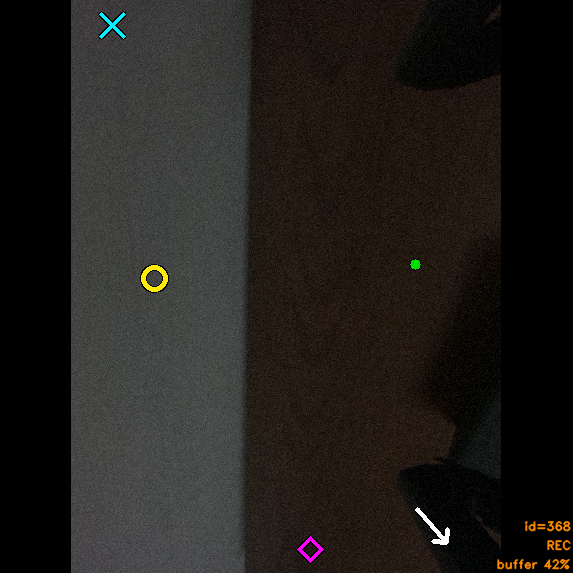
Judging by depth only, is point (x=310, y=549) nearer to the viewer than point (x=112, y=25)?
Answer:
no
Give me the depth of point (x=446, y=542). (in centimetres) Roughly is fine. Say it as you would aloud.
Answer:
seven centimetres
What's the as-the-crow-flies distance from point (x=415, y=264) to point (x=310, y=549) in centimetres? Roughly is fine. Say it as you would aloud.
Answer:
fifty-seven centimetres
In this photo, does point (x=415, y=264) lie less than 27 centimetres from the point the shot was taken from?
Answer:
no
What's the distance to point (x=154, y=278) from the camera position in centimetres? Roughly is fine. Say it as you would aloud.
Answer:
forty-one centimetres
